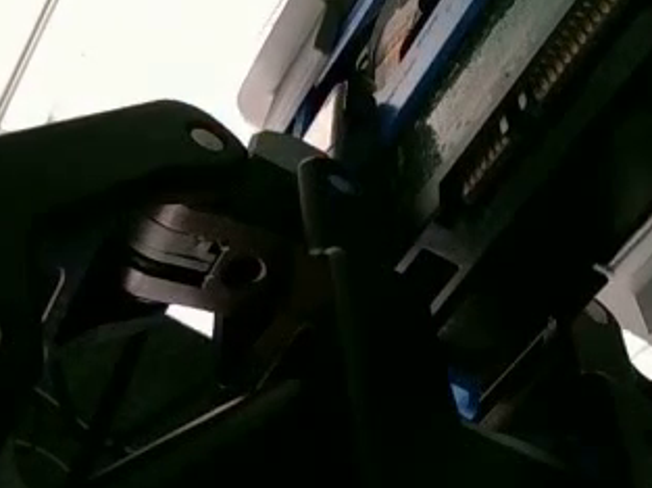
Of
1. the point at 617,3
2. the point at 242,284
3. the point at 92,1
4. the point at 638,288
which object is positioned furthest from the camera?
the point at 638,288

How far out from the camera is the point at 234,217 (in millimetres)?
108

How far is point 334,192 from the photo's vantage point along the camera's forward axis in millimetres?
115

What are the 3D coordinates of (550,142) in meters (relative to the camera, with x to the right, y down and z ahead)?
(0.027, -0.012, 0.097)

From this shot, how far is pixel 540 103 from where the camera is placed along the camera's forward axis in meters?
0.10

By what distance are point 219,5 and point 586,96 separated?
173 mm

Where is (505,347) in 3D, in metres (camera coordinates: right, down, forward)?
(0.024, 0.014, 0.112)

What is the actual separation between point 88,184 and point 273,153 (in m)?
0.04

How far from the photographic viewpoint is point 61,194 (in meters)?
0.09

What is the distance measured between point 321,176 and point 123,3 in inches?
6.21

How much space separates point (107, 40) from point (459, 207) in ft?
0.59

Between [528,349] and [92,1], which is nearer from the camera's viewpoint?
[528,349]

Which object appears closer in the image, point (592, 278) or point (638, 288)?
point (592, 278)

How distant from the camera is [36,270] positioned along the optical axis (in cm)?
8.1

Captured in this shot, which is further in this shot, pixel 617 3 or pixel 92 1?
pixel 92 1

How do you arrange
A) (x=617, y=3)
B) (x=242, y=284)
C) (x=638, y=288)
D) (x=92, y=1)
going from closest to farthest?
1. (x=617, y=3)
2. (x=242, y=284)
3. (x=92, y=1)
4. (x=638, y=288)

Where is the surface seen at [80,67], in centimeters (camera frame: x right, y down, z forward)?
(-7.8, -5.6, 26.2)

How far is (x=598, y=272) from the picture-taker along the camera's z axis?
0.10 m

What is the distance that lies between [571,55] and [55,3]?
0.20 m

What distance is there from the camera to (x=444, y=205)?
112 mm

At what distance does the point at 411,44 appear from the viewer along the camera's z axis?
0.15 meters

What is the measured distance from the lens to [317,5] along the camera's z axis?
237 mm
